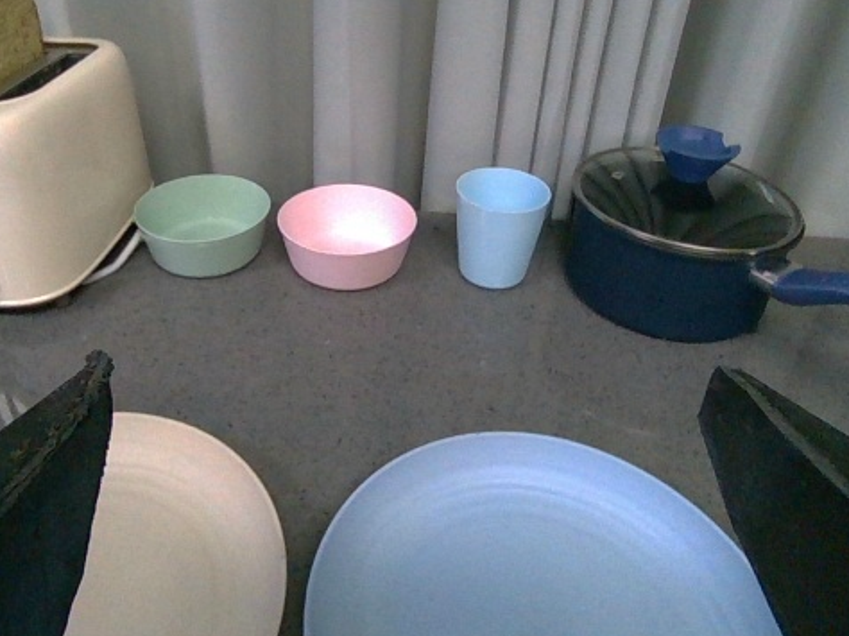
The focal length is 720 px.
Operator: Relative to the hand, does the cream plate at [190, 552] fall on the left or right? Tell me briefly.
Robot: Left, no doubt.
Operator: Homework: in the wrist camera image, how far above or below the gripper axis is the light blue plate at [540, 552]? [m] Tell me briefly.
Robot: 0.269 meters down in the wrist view.
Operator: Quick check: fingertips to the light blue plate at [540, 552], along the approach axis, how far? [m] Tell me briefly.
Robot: About 0.165 meters, forward only.
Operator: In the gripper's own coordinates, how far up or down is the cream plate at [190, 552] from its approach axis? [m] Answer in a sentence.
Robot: Move the gripper 0.262 meters down.
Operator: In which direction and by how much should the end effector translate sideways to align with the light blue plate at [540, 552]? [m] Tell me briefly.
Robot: Something like 0.097 meters to the right.
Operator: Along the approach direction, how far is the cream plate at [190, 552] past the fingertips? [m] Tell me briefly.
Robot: 0.159 meters more.
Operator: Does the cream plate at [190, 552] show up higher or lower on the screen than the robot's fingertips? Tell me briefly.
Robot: In the photo, the cream plate at [190, 552] appears lower than the robot's fingertips.
